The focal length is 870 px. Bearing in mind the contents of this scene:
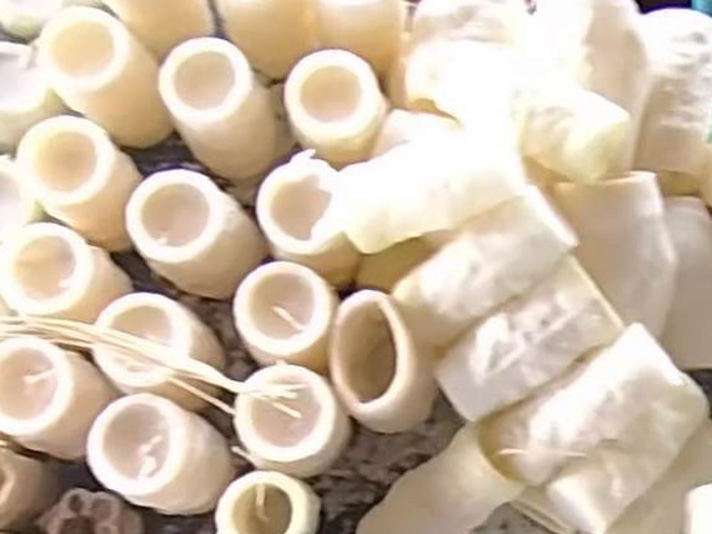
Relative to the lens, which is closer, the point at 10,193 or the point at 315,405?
the point at 315,405

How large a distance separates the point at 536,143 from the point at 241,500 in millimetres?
277

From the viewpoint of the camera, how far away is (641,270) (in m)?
0.53

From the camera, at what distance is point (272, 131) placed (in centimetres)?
65.0

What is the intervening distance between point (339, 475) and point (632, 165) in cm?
29.6

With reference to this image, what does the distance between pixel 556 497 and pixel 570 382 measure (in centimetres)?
7.2

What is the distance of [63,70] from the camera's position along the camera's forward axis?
61.1 cm

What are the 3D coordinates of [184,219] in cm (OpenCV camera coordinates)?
(-10.7, -2.9, 56.9)

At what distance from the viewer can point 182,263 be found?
572 mm

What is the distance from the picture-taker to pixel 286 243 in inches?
22.23

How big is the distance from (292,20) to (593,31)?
21.4 centimetres

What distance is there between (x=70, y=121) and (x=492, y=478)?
0.34 meters

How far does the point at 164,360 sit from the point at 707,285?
348mm

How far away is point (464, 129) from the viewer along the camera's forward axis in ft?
1.79

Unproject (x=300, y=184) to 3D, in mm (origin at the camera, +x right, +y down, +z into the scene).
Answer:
(-34, -51, 564)

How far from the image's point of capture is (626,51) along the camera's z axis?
0.56 m

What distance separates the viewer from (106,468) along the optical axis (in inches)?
20.46

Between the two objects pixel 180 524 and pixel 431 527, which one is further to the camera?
pixel 180 524

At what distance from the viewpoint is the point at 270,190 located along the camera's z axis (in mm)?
564

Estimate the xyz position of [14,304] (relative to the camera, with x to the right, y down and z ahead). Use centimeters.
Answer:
(-21.1, 2.5, 56.6)
